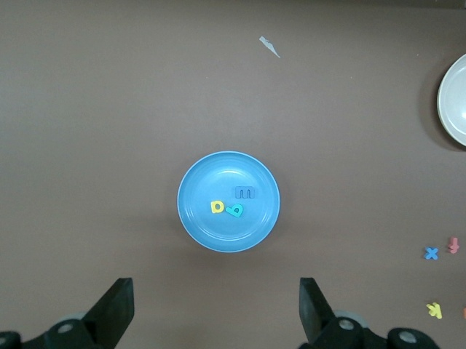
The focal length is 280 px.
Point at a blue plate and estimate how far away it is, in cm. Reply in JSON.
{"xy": [228, 194], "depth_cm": 56.2}
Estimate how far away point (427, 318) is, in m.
0.590
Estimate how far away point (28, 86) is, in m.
0.549
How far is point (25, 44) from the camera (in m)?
0.543
